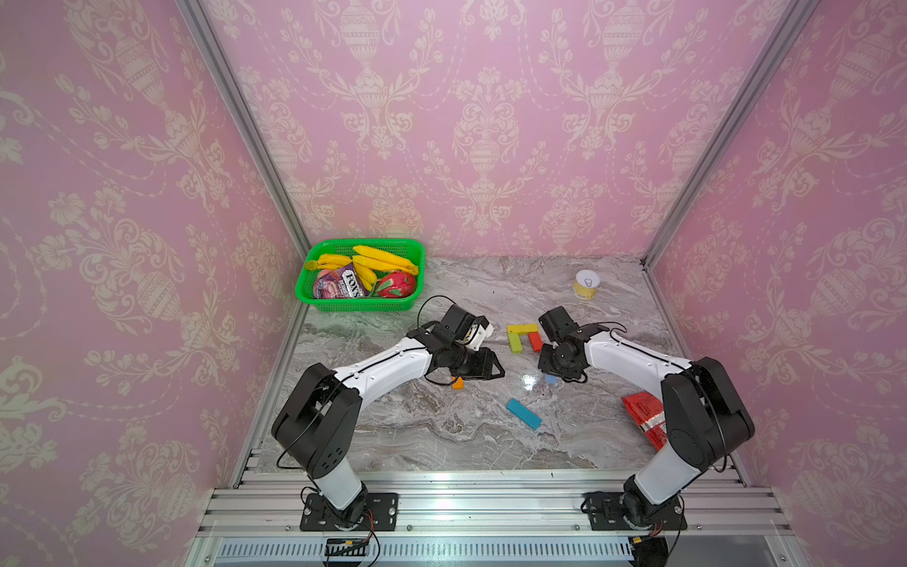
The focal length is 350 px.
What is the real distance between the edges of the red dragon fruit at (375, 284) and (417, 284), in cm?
12.6
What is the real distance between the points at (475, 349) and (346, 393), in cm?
37.1
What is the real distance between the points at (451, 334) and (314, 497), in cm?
48.2
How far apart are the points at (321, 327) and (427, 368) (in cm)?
56.5
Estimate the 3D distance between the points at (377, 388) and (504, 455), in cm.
45.3
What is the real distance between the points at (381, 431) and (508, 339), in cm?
42.1
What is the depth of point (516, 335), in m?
1.03
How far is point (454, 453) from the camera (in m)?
0.84
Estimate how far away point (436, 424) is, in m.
0.88
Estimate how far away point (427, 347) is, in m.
0.63
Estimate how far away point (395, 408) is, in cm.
90.4
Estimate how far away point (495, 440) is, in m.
0.85
